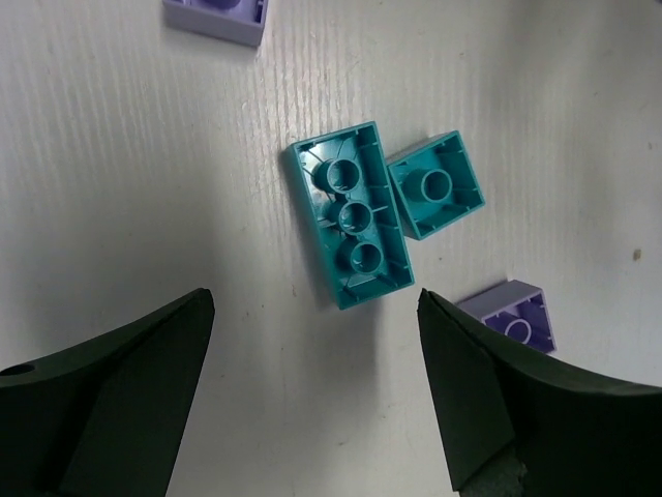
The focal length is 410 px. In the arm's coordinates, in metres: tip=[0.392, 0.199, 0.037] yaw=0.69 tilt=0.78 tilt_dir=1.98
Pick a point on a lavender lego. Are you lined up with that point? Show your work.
Lavender lego: at (238, 21)
Going straight down, the gripper lands at: (302, 286)
Error right in the image ≈ -0.025 m
Error up in the image ≈ 0.093 m
Image right, in the arm's axes = (cos(yaw), sin(yaw)) = (cos(0.69), sin(0.69)) = (0.771, 0.637)
Image up, in the arm's axes = (-sin(yaw), cos(yaw)) = (-0.637, 0.771)
Move = error right × image right + error up × image up = -0.025 × (0.771, 0.637) + 0.093 × (-0.637, 0.771) = (-0.079, 0.056) m
Target = tip + move = (0.392, 0.199) + (-0.079, 0.056) = (0.313, 0.255) m
Distance to move = √((-0.079)² + 0.056²) = 0.097 m
Lined up (within 0.02 m)? 0.097 ≥ 0.02, so no
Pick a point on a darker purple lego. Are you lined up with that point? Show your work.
Darker purple lego: at (511, 308)
Going straight down, the gripper lands at: (302, 286)
Error right in the image ≈ 0.092 m
Error up in the image ≈ -0.011 m
Image right, in the arm's axes = (cos(yaw), sin(yaw)) = (cos(0.69), sin(0.69)) = (0.771, 0.637)
Image up, in the arm's axes = (-sin(yaw), cos(yaw)) = (-0.637, 0.771)
Move = error right × image right + error up × image up = 0.092 × (0.771, 0.637) + (-0.011) × (-0.637, 0.771) = (0.078, 0.050) m
Target = tip + move = (0.392, 0.199) + (0.078, 0.050) = (0.470, 0.249) m
Distance to move = √(0.078² + 0.050²) = 0.093 m
Lined up (within 0.02 m)? 0.093 ≥ 0.02, so no
